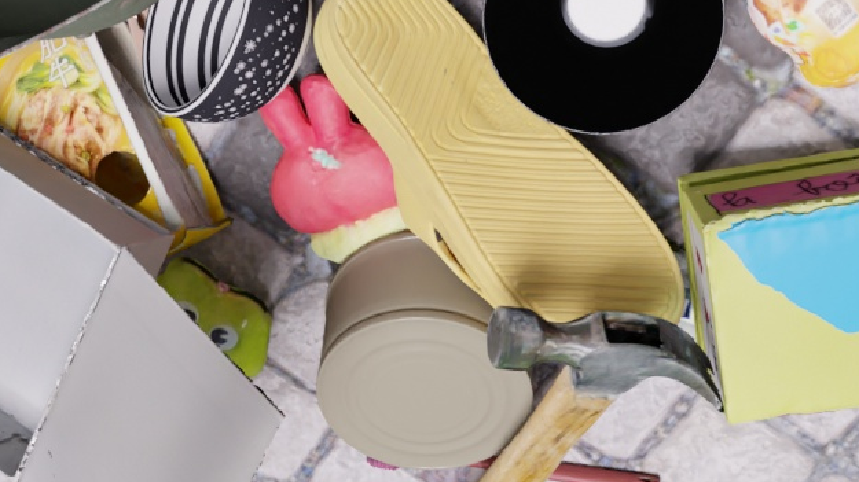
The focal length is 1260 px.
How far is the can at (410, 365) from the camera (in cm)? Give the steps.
Opposite edges: (409, 233), (409, 469)
True size ≈ 14.0 cm
Size in pixels = 469 − 233 = 236 px
Depth = focal length × true size / size in pixels = 1260 × 14.0 / 236 = 74.7 cm
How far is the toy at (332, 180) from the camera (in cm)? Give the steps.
Opposite edges: (281, 91), (371, 244)
True size ≈ 10.7 cm
Size in pixels = √((371 − 281)² + (244 − 91)²) = 178 px
Depth = focal length × true size / size in pixels = 1260 × 10.7 / 178 = 75.7 cm
